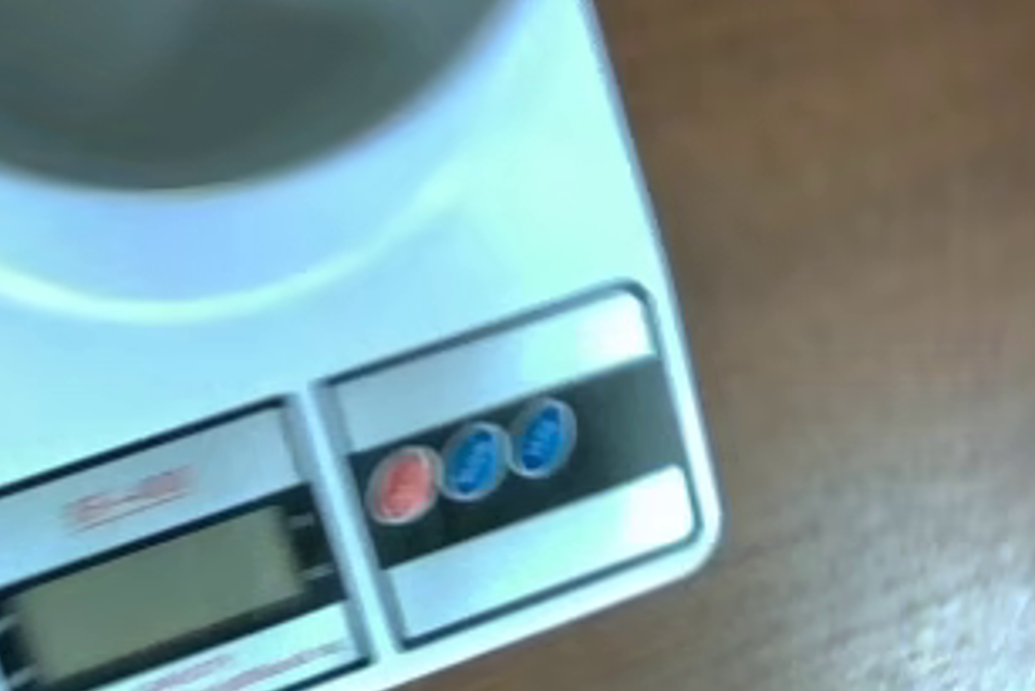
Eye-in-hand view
Q1. In the camera image, the display is present on which side of the small red round button near <402, 483>: right or left? Format: JSON
A1. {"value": "left"}

Q2. Suppose the small red round button near <402, 483> is centered in the frame; which way should the camera turn to center the display instead, right or left? Format: JSON
A2. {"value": "left"}

Q3. In standard image coordinates, where y grows downward, which of the blue MODE button near <544, 433> or the display has the smaller y value? Format: JSON
A3. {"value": "the blue MODE button"}

